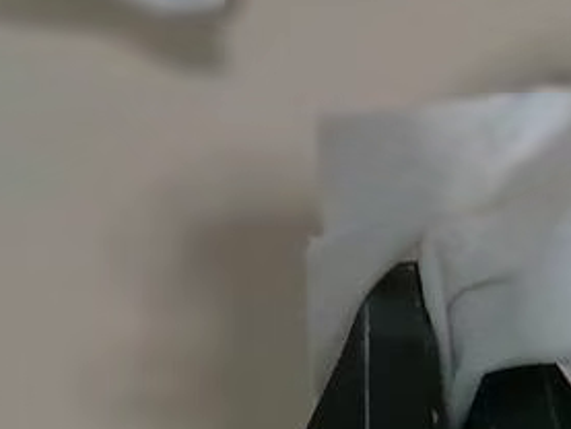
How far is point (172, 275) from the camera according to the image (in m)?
0.351

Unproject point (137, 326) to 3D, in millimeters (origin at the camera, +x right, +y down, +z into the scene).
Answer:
(-59, 44, 342)

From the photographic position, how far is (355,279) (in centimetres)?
9.8

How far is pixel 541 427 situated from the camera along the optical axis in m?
0.072

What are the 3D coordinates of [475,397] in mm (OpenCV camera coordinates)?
(17, 16, 75)

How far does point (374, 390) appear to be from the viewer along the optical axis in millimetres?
75

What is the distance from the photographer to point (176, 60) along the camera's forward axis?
392mm

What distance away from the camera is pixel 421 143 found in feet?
0.399

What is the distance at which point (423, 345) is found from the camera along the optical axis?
0.078 metres

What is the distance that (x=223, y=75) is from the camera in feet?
1.279

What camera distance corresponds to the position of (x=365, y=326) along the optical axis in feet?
0.268

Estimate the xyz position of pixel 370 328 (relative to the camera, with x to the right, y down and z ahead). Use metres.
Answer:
(0.008, 0.011, 0.081)
